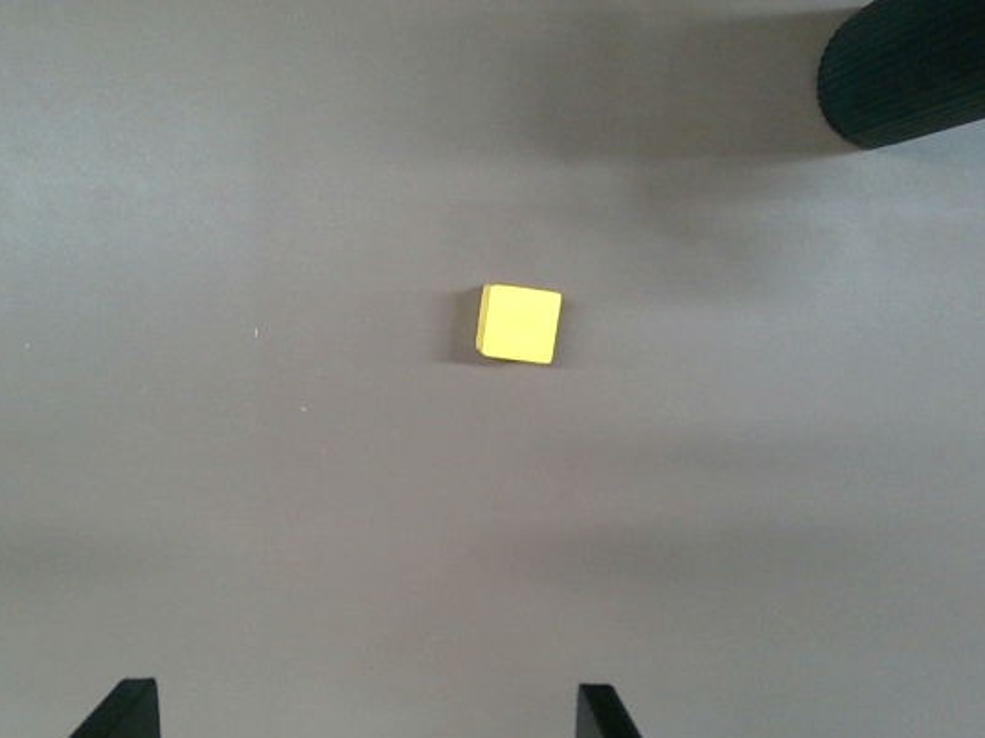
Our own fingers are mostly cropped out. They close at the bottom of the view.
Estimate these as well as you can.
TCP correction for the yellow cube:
right by 8.0 cm; up by 10.9 cm
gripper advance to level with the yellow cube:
34.2 cm
